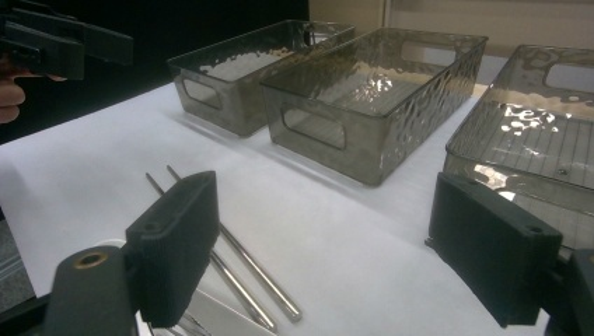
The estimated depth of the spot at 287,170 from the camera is 330 mm.
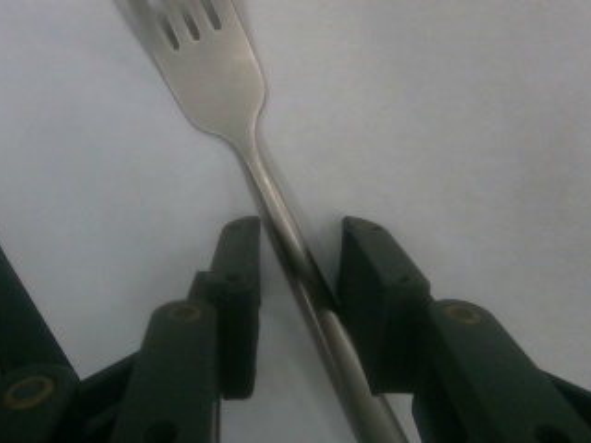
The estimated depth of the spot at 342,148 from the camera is 111 mm.
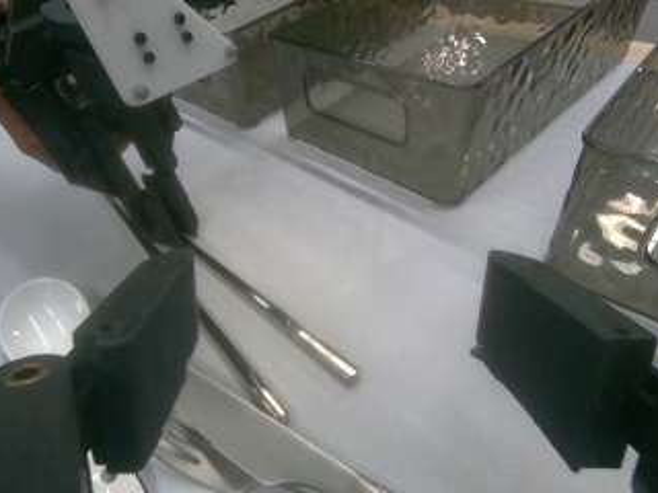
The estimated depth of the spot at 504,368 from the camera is 91 mm.
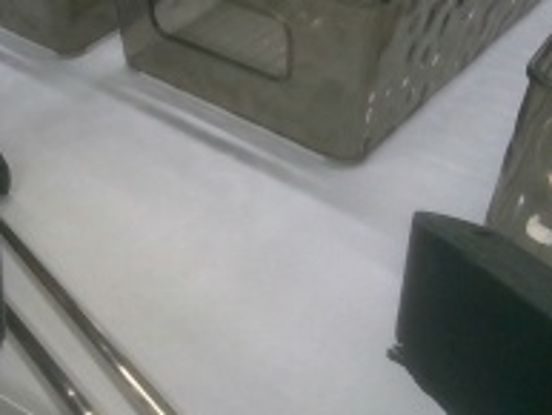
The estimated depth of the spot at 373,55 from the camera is 246 mm.
